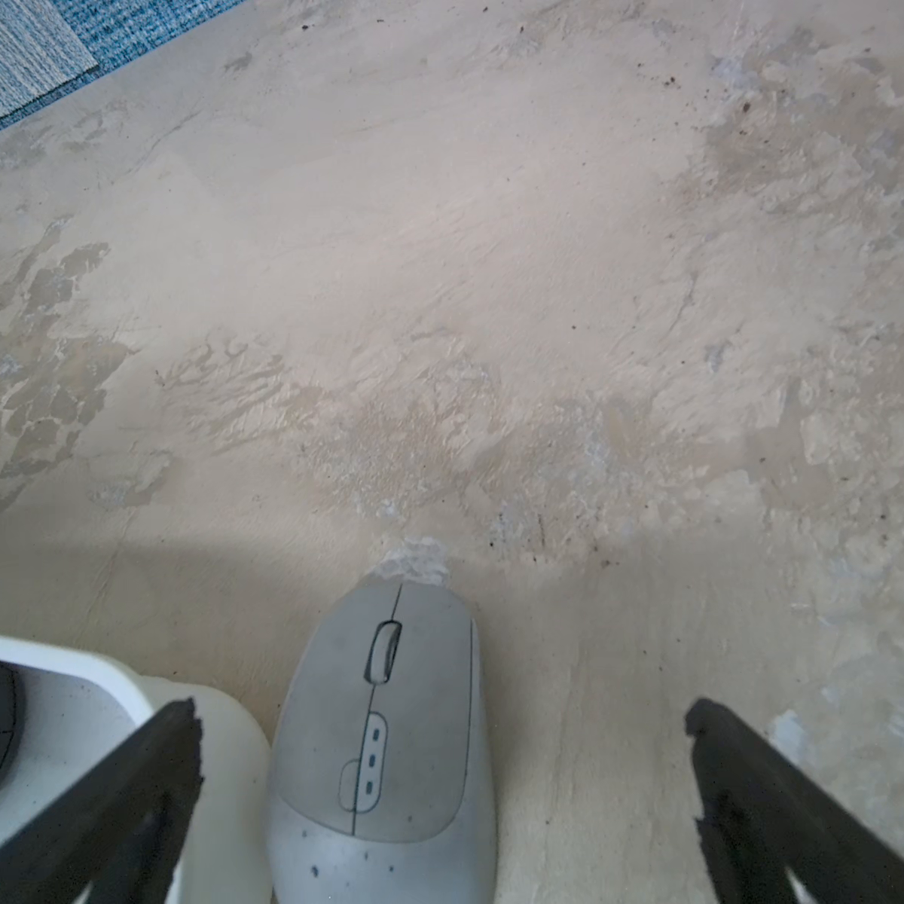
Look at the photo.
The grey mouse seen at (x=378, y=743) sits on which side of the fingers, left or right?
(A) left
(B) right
(A) left

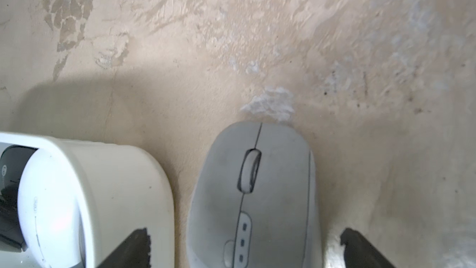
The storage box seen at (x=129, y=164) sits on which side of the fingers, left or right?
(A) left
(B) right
(A) left

